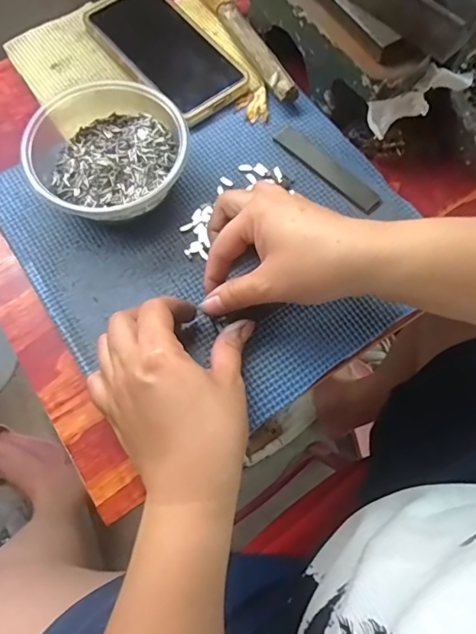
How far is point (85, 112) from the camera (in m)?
0.32
